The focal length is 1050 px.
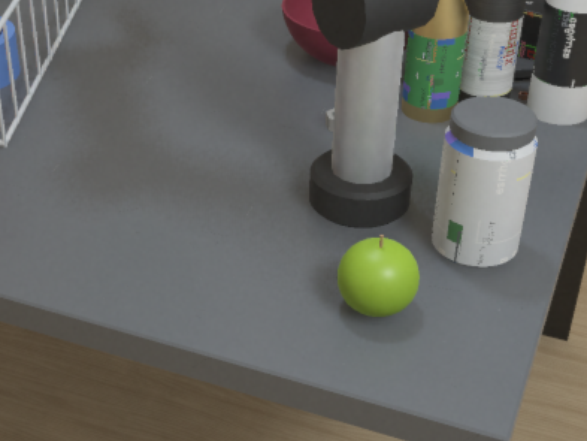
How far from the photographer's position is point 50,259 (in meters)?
0.85

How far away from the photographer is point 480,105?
822 millimetres

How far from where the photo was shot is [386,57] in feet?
2.72

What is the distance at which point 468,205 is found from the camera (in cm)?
82.0

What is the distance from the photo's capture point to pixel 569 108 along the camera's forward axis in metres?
1.04

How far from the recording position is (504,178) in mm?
803

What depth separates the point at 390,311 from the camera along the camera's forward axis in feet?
2.56

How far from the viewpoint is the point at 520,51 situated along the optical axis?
1.17 metres

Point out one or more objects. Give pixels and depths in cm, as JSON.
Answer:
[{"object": "bottle", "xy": [436, 53], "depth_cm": 100.9}]
